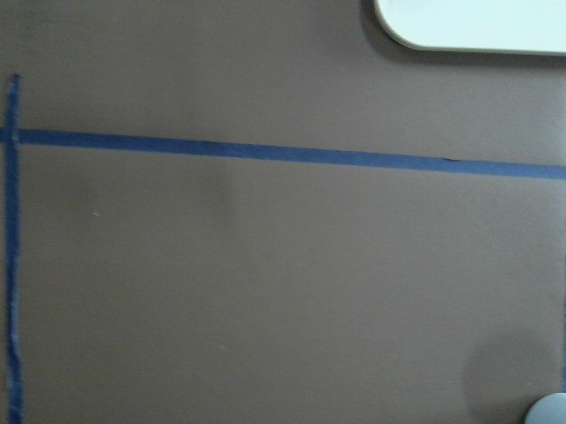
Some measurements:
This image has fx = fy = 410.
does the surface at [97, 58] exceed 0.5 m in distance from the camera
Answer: No
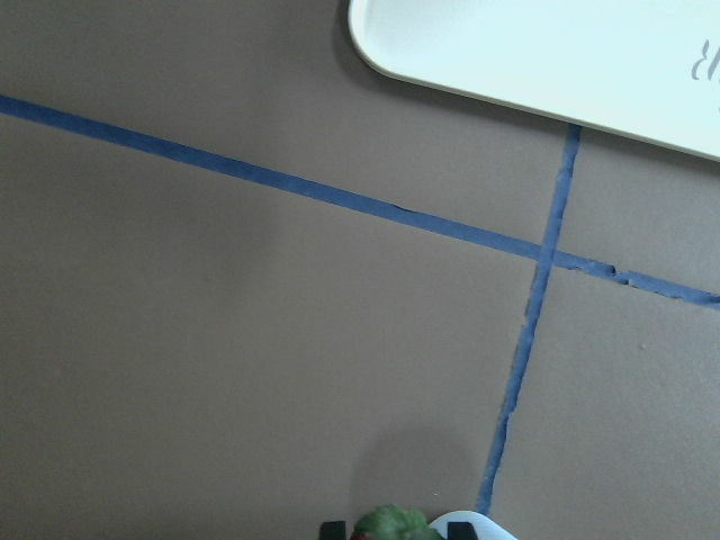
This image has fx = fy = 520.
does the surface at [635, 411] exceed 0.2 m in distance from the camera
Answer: Yes
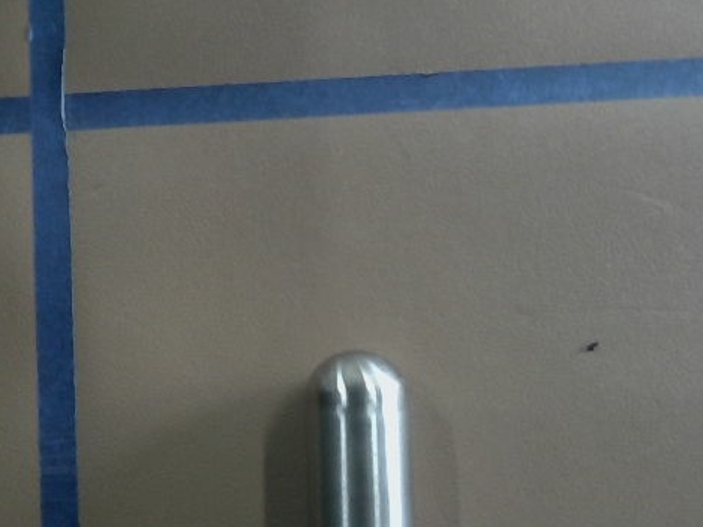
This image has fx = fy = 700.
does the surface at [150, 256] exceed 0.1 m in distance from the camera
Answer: Yes
